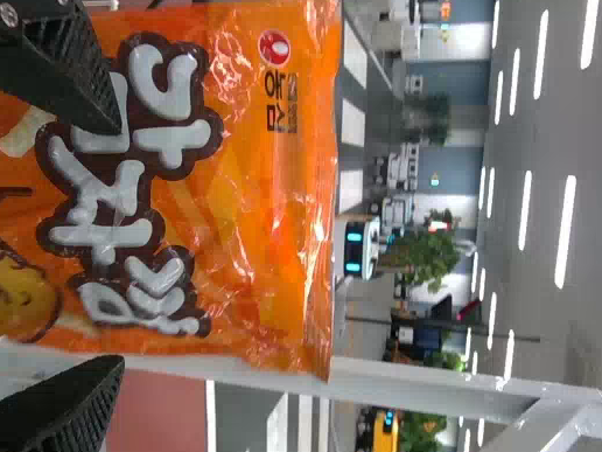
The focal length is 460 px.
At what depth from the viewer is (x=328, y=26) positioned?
18.5cm

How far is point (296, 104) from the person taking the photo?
18.1cm

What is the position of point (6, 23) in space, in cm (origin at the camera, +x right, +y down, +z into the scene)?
(-6.3, -4.3, 9.9)

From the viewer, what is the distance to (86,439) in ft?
0.44

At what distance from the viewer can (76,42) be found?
122mm

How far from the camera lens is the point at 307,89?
0.594ft

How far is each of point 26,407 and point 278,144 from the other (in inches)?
4.75

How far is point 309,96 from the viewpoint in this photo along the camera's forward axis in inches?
7.15

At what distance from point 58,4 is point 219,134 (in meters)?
0.07

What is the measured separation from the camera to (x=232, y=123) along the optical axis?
0.583ft

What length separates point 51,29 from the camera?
113 millimetres

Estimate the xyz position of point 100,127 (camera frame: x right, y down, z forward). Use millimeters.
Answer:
(-72, -35, 166)

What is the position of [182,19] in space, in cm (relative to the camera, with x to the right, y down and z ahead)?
(-4.5, -7.8, 17.6)

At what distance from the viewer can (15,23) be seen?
102 mm
